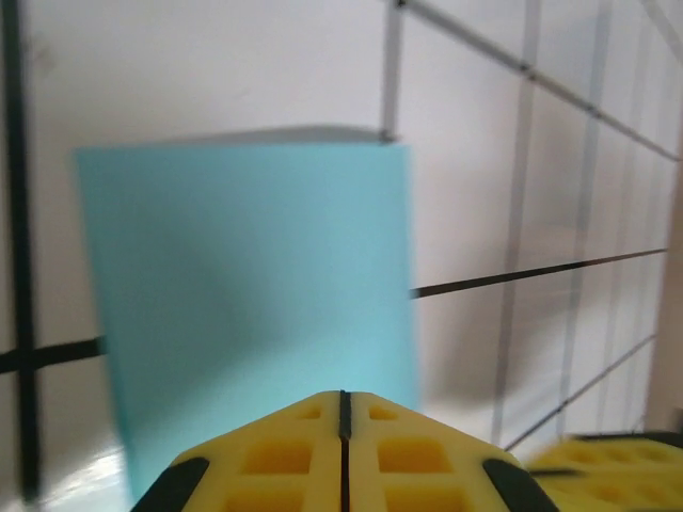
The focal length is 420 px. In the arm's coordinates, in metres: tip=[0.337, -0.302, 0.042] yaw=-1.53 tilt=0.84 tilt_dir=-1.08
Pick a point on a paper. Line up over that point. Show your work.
Paper: pixel (256, 309)
Where the gripper would land: (263, 371)
Gap right in the picture ≈ -0.001 m
Gap up in the picture ≈ 0.017 m
Picture right, in the arm's axes = (cos(yaw), sin(yaw)) = (cos(-1.53), sin(-1.53)) = (0.041, -0.999)
Picture up, in the arm's axes = (-sin(yaw), cos(yaw)) = (0.999, 0.041)
Move = gap right × picture right + gap up × picture up = -0.001 × (0.041, -0.999) + 0.017 × (0.999, 0.041) = (0.017, 0.002) m
Goal = tip + move = (0.337, -0.302) + (0.017, 0.002) = (0.354, -0.300) m
Length of the move = √(0.017² + 0.002²) = 0.017 m
Lined up before moving (within 0.02 m)? 0.017 < 0.02, so yes
